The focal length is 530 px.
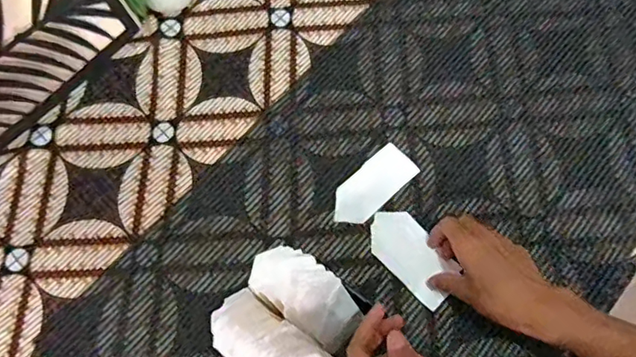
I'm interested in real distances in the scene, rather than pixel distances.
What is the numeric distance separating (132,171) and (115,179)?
0.073 feet

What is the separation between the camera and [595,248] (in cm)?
55.7

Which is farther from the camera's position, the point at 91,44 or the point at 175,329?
the point at 91,44

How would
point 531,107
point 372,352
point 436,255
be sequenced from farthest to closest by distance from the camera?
point 531,107 > point 436,255 > point 372,352

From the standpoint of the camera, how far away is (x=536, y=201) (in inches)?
23.16

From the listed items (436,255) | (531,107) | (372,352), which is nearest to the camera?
(372,352)

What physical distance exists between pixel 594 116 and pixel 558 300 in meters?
0.284

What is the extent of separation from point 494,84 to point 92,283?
0.524m

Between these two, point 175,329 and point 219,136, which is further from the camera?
point 219,136

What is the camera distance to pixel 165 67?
0.703m

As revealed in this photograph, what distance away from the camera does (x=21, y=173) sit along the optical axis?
67.1 cm

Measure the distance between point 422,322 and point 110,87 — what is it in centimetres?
47.9

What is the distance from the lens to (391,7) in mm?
703

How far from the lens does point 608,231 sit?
1.849 feet

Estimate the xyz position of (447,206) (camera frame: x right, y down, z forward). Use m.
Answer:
(0.151, 0.032, 0.598)

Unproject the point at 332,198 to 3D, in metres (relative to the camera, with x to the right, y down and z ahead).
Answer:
(0.018, 0.023, 0.616)

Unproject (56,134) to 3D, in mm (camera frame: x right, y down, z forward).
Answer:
(-315, -54, 685)

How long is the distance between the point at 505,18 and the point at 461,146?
0.197m

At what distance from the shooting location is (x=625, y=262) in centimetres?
54.7

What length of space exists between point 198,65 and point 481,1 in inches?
15.00

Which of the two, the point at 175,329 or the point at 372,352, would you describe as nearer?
the point at 372,352

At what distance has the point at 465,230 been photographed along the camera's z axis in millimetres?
524

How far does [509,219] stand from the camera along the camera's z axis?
1.913 ft
